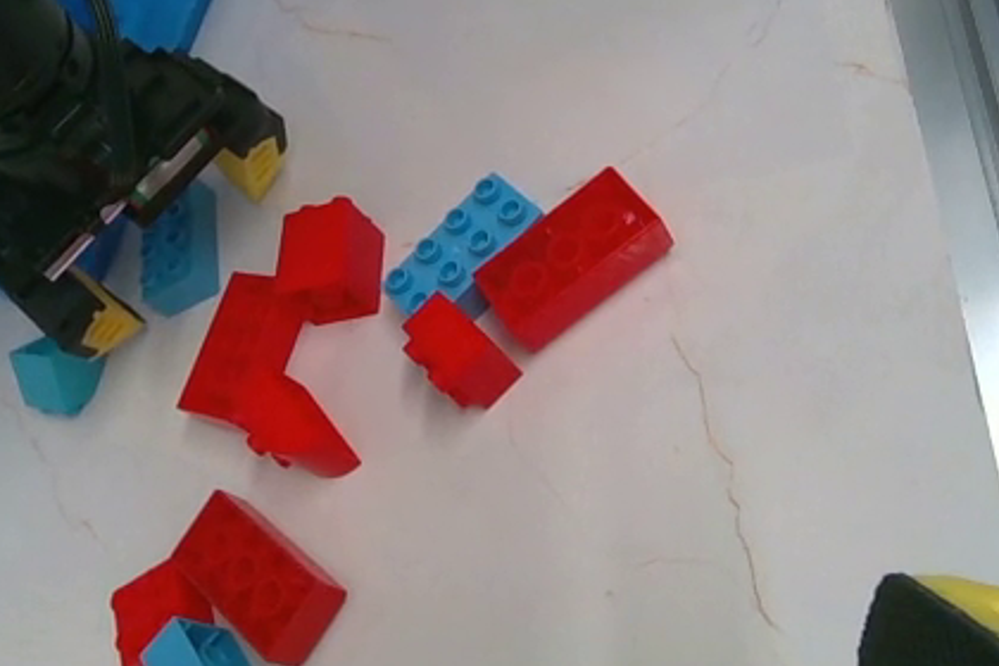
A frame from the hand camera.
Operator: Where would you grab the small teal brick at pixel <179, 246>, its right or left side, to pull it out toward the nearest side edge of the image?
a: left b: right
Robot: a
Operator: A person stands across from the camera looking straight at it. To that person, is the red lego at pixel <602, 234> on the left or right side of the small teal brick at pixel <179, 246>?
a: left b: right
Robot: a
